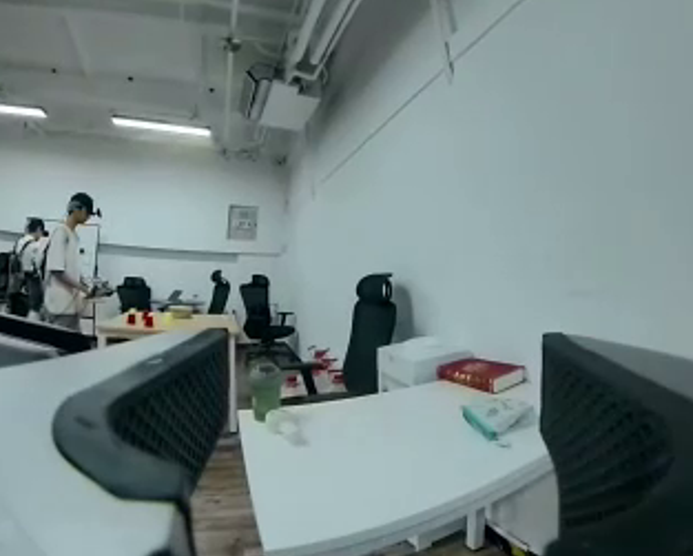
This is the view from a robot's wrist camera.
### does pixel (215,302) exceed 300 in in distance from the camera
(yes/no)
No

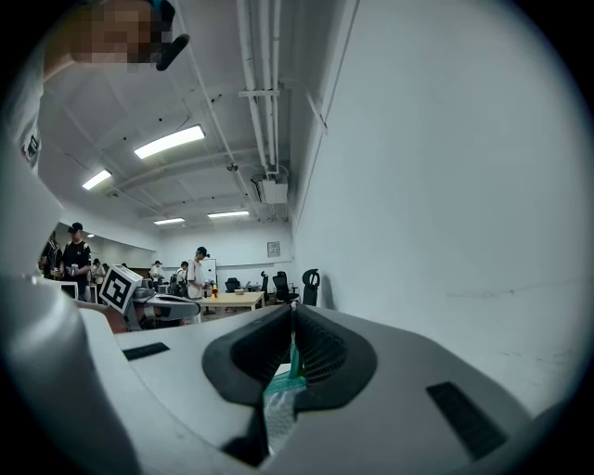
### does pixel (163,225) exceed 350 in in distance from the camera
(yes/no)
No

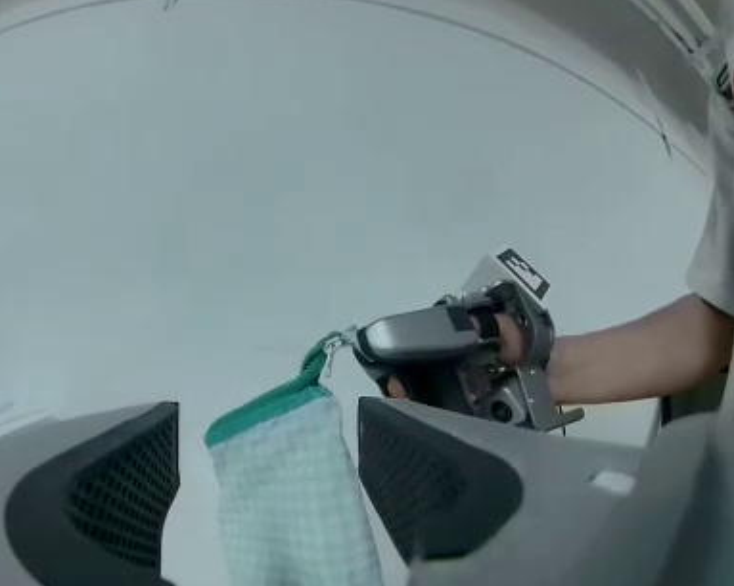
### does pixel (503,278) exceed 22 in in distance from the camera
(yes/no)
No

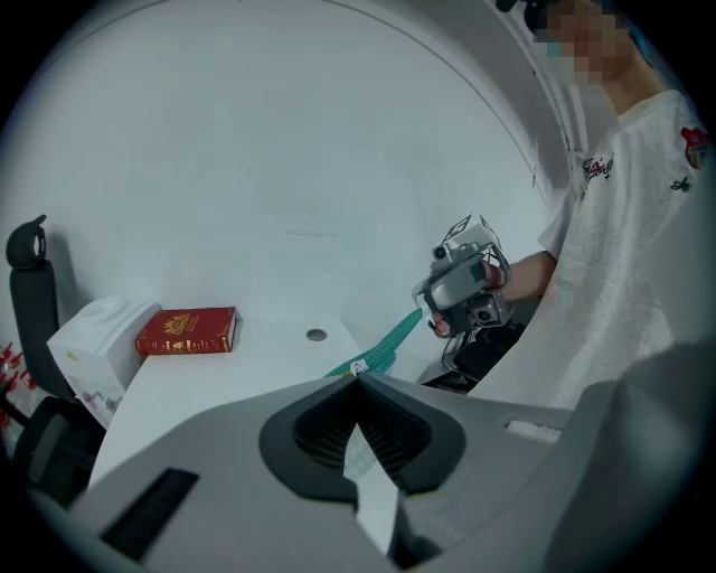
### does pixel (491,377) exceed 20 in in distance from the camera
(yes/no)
No

